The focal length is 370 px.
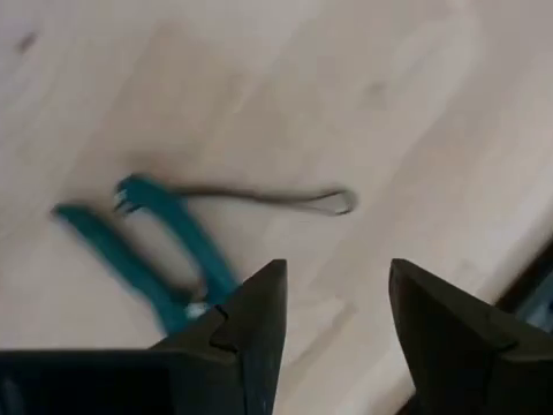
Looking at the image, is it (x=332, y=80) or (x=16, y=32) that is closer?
(x=16, y=32)

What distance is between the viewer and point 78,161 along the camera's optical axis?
173 millimetres

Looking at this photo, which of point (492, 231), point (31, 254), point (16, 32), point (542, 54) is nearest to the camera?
point (16, 32)

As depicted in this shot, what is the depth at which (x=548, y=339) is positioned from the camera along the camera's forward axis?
0.191 ft

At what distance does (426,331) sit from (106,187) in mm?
156

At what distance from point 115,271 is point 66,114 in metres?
0.074

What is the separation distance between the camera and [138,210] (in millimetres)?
188

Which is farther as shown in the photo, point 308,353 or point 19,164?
point 308,353

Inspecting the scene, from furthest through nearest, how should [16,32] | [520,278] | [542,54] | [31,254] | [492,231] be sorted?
1. [520,278]
2. [492,231]
3. [542,54]
4. [31,254]
5. [16,32]

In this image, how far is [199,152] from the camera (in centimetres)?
18.7

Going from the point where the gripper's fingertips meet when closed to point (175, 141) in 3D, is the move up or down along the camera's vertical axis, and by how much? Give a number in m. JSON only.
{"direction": "up", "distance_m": 0.051}

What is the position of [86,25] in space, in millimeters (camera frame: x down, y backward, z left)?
(-73, -155, 76)

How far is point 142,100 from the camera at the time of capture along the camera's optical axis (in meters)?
0.171

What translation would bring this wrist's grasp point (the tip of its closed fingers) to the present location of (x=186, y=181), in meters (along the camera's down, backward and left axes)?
(-0.032, -0.082, 0.063)

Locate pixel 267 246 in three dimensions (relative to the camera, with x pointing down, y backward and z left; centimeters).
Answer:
(2.3, -21.8, 0.5)

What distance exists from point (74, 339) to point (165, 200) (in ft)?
0.312

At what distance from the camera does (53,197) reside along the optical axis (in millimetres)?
175

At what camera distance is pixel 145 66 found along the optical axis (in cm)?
16.6

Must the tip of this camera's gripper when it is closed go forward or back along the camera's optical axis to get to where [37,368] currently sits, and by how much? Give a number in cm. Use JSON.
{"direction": "back", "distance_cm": 7.2}

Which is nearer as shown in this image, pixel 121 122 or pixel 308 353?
pixel 121 122

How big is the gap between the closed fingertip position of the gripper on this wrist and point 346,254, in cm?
13.4

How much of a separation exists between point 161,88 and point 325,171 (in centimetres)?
9.5

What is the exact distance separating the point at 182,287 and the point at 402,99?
16.3 centimetres

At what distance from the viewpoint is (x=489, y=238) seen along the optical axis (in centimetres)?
27.4

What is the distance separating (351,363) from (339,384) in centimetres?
2.1

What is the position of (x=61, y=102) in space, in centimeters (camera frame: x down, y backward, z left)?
(-4.4, -16.2, 9.0)

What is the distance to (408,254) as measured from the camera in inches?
10.06
